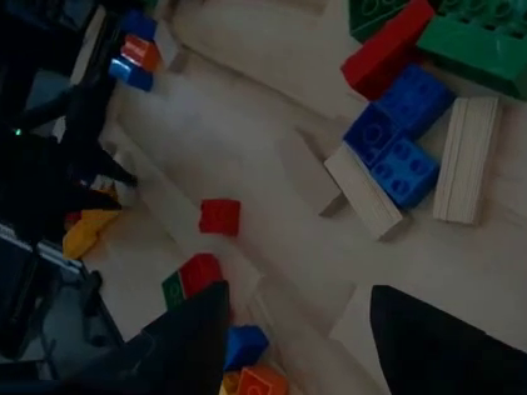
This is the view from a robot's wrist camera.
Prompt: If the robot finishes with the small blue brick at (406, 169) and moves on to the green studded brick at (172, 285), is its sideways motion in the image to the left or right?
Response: left

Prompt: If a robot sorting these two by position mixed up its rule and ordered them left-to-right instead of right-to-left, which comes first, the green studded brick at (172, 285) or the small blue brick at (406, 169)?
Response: the green studded brick

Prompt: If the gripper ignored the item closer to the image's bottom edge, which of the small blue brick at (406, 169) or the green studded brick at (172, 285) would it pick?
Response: the small blue brick

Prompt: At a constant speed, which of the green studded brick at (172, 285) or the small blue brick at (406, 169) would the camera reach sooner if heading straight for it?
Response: the small blue brick

